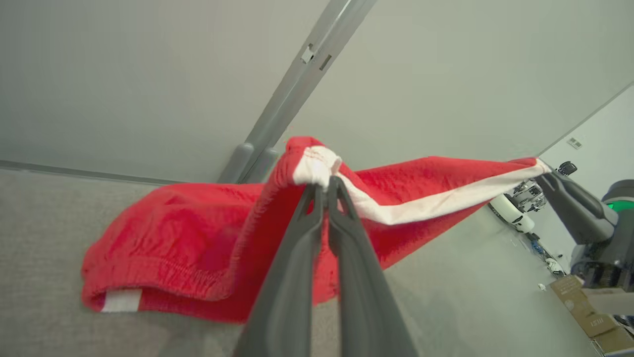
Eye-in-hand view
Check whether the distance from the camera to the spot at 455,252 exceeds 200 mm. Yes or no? yes
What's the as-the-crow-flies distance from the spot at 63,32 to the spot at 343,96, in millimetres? Somewhere around 499 mm.
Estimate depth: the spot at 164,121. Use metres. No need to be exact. Roughly 0.46 m.
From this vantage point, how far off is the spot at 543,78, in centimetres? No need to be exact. Estimated at 79 cm.
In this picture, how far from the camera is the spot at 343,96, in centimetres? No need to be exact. Around 58 cm.
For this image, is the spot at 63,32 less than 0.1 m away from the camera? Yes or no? no
